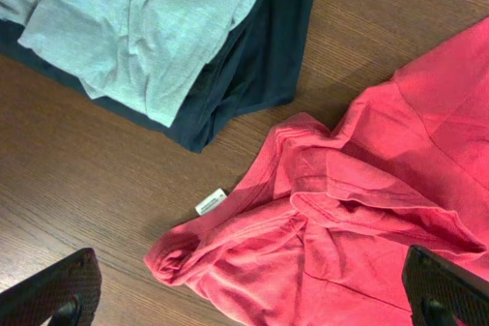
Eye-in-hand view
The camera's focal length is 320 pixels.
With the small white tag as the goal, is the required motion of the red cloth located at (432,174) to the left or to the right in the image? left
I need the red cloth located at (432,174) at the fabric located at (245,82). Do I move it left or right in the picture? left
